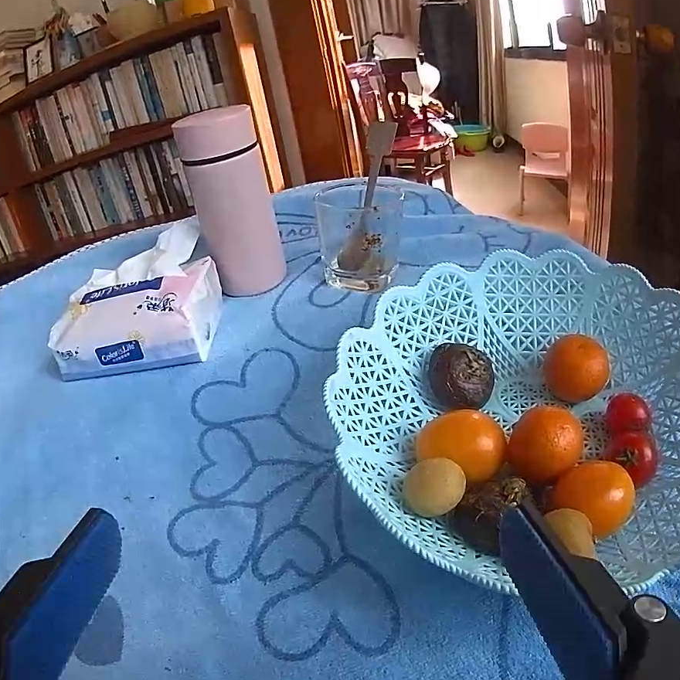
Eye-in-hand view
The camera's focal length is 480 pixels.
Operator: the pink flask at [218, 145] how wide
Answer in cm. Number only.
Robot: 6.2
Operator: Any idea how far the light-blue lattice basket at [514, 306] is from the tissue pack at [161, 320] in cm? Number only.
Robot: 23.5
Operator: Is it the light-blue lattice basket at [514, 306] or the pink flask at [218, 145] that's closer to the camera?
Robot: light-blue lattice basket
